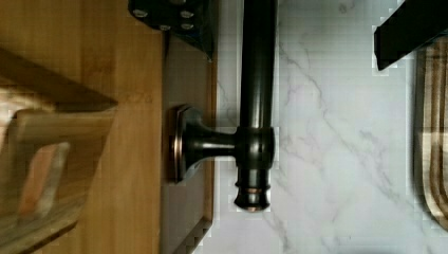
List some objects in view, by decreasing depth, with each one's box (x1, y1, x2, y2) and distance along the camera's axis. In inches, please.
brown wooden board: [414, 37, 448, 230], 9.7 in
dark bronze metal handle: [171, 0, 277, 212], 8.2 in
brown wooden board: [0, 0, 216, 254], 7.0 in
wooden tray: [0, 49, 115, 254], 5.5 in

